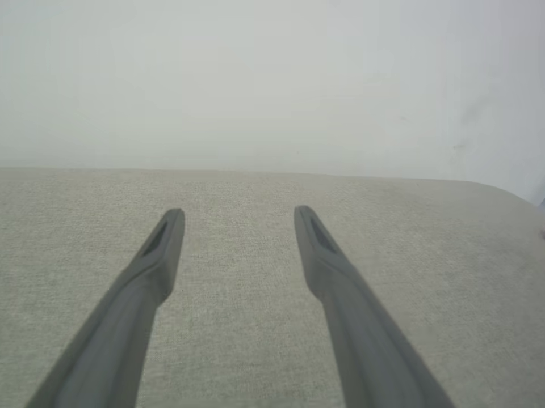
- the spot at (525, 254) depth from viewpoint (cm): 35.7
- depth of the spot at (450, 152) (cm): 74.5
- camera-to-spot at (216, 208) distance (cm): 31.9
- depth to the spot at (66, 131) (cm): 48.0
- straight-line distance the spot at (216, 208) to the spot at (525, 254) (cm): 38.6
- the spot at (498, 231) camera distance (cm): 39.4
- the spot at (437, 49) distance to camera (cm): 57.8
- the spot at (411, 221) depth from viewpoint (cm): 36.8
